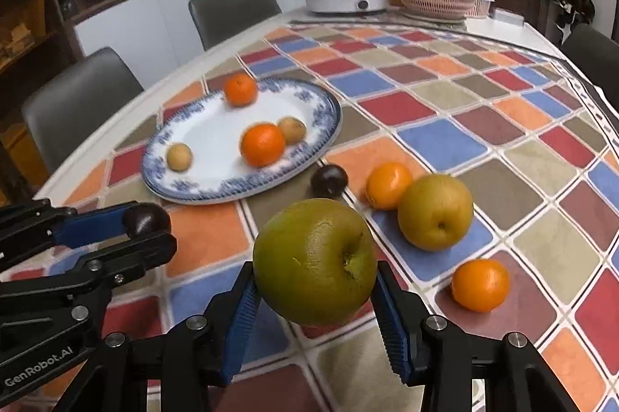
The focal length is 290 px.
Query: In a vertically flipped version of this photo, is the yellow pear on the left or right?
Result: Right.
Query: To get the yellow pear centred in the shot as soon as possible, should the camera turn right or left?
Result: Right.
